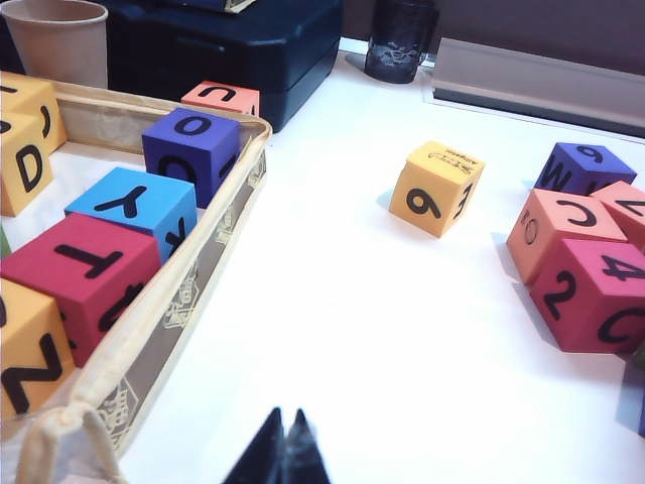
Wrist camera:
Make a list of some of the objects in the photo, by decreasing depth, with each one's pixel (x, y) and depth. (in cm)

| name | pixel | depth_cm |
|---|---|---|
| black cup | [401, 30] | 59.8 |
| black plastic case | [282, 49] | 40.9 |
| blue letter cube | [574, 168] | 38.9 |
| beige paper cup | [65, 40] | 35.4 |
| yellow letter cube | [436, 184] | 33.9 |
| yellow letter cube | [24, 95] | 33.1 |
| blue letter cube | [200, 148] | 30.9 |
| yellow letter cube | [25, 170] | 30.8 |
| blue letter cube | [162, 208] | 25.1 |
| yellow letter cube | [36, 357] | 19.1 |
| fabric storage tray | [107, 399] | 17.1 |

